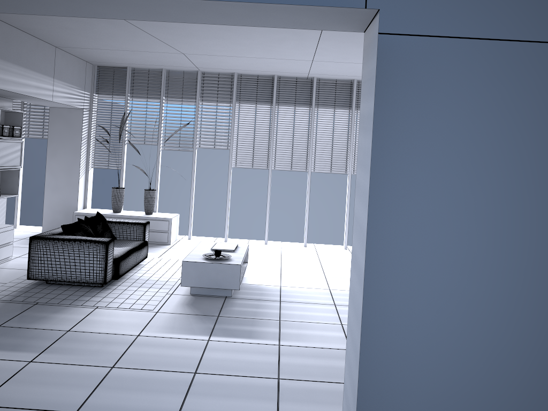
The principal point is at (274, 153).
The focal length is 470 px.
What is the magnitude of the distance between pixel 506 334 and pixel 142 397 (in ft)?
7.29

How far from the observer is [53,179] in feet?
27.2

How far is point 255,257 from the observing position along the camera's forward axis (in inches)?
290

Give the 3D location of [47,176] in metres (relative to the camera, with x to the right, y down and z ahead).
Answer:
(-3.97, 0.42, 8.28)

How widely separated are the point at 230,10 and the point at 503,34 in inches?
51.5

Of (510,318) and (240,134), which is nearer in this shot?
(510,318)

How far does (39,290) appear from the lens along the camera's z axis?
507 cm

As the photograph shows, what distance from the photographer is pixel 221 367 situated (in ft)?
11.6

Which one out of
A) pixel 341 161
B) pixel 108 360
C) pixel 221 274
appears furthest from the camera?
pixel 341 161

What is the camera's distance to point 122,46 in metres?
6.88

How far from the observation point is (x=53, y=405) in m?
2.88

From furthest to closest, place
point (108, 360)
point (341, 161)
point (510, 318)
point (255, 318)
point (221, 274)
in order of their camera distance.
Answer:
point (341, 161) → point (221, 274) → point (255, 318) → point (108, 360) → point (510, 318)

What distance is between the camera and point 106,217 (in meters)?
7.92

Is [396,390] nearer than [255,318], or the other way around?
[396,390]

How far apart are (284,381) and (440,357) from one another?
1.47 m

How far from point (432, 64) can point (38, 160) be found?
15.9 metres

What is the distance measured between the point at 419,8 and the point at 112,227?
5529mm

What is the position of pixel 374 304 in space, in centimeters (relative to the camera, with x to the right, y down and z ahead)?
(48, 73, 227)

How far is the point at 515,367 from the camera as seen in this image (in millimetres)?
2251

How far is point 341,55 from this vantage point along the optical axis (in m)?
6.63

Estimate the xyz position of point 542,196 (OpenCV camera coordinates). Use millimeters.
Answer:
(1285, 208, 2253)

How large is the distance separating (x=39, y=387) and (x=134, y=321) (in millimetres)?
1276

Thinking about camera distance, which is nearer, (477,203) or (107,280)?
(477,203)
